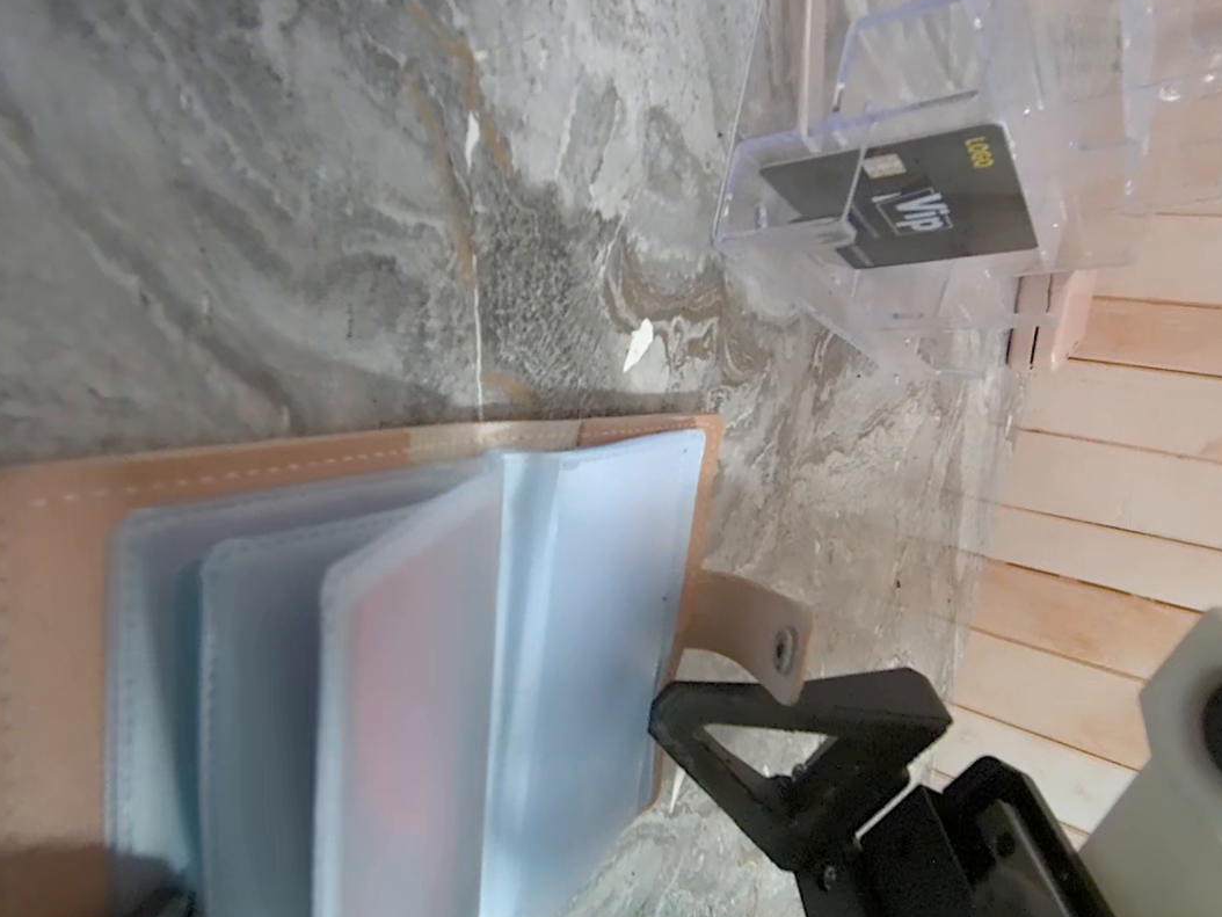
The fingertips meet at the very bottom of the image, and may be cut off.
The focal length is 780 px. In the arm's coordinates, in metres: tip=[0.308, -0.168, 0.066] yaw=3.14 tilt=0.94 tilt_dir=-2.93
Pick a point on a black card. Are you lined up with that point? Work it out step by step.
Black card: pixel (942, 205)
Going straight down, the gripper lands at: (330, 752)
Offset right in the image: about 0.167 m
Offset up in the image: about 0.078 m
Image right, in the arm's axes = (cos(yaw), sin(yaw)) = (cos(3.14), sin(3.14)) = (-1.000, 0.002)
Image up, in the arm's axes = (-sin(yaw), cos(yaw)) = (-0.002, -1.000)
Move = offset right * image right + offset up * image up = 0.167 * (-1.000, 0.002) + 0.078 * (-0.002, -1.000) = (-0.167, -0.078) m
New position = tip + move = (0.308, -0.168) + (-0.167, -0.078) = (0.141, -0.246) m
Length of the move = sqrt((-0.167)^2 + (-0.078)^2) = 0.184 m
Lined up (within 0.02 m)? 0.184 >= 0.02, so no
